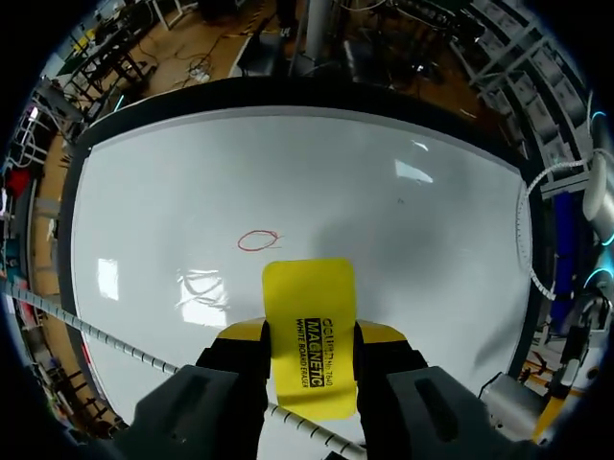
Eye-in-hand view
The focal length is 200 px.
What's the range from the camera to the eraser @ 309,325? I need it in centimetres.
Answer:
9.3 cm.
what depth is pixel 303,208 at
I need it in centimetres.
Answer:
19.4 cm.
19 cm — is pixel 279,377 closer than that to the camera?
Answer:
Yes.
